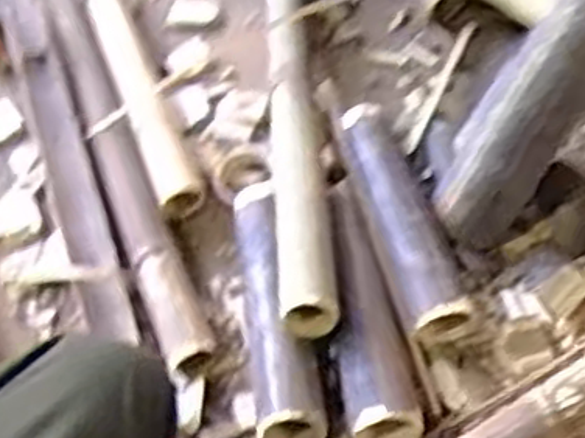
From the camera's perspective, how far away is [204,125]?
1078 millimetres

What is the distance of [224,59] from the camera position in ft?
3.600

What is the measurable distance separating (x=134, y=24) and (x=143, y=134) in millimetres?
200

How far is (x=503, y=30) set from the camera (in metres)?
1.160

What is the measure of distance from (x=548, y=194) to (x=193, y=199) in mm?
365

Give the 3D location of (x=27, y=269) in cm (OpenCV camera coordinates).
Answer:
(-26.3, 5.0, 94.7)

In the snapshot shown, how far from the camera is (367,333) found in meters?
0.827

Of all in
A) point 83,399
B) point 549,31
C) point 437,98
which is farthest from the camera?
point 437,98

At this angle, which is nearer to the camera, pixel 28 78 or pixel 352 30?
pixel 28 78

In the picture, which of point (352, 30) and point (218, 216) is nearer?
point (218, 216)

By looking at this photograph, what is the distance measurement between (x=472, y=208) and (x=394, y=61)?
11.24 inches

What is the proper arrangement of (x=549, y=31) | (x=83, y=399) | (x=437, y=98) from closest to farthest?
(x=83, y=399), (x=549, y=31), (x=437, y=98)

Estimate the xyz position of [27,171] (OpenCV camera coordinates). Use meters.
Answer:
(-0.285, -0.051, 1.020)

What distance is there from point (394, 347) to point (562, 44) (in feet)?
0.973

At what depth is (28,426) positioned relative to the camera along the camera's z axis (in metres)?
0.605

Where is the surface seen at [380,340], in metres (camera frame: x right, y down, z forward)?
(0.074, 0.103, 0.831)

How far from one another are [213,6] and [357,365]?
1.767 feet

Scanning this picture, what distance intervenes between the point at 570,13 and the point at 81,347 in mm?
488

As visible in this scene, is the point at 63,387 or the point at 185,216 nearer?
the point at 63,387

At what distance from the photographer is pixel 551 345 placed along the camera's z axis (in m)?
0.878

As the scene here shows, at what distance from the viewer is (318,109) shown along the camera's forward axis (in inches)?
40.82

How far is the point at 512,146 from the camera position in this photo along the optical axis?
34.75 inches

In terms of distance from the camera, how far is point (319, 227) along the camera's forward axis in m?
0.900
